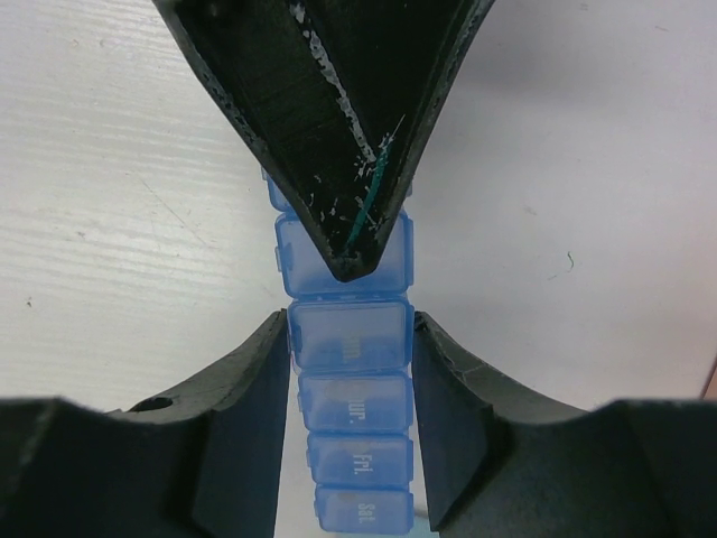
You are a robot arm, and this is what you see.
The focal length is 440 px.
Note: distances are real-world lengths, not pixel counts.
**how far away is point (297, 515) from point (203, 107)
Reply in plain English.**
It comes to 8.4 inches.

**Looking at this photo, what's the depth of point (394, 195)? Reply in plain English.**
Somewhere near 4.3 inches.

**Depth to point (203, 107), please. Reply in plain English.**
Close to 7.5 inches.

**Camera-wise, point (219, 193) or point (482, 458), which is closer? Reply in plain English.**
Point (482, 458), by the look of it.

